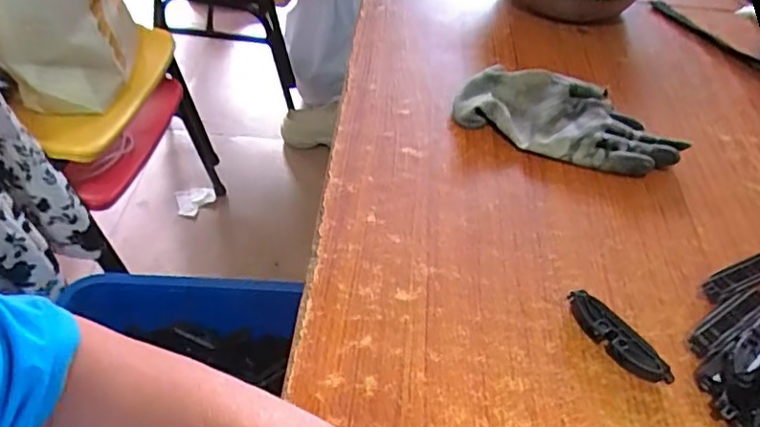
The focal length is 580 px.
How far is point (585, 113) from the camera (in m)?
0.544
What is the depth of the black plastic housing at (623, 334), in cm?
40.0
